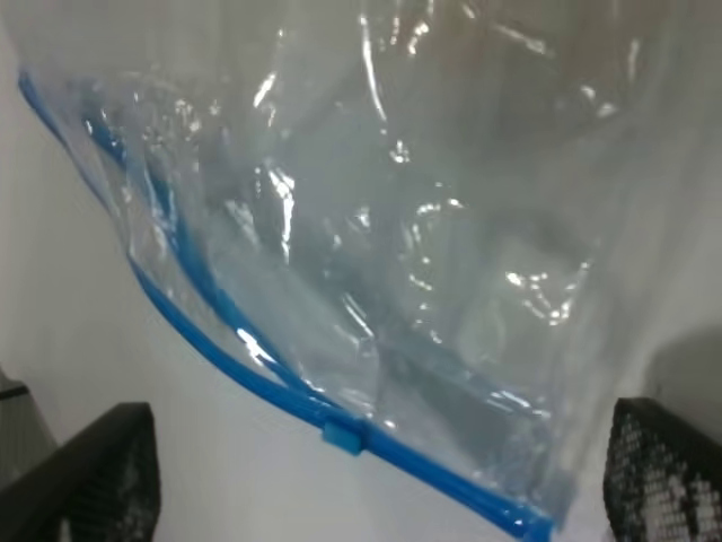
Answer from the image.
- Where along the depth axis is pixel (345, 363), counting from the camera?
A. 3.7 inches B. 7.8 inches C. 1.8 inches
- B.
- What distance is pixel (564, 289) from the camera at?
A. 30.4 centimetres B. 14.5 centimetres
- B.
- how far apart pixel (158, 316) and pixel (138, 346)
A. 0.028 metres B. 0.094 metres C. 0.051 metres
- A.
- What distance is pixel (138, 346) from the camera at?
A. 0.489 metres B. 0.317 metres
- B.
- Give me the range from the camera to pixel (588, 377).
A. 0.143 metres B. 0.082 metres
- A.
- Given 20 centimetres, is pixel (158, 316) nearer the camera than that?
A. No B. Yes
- A.
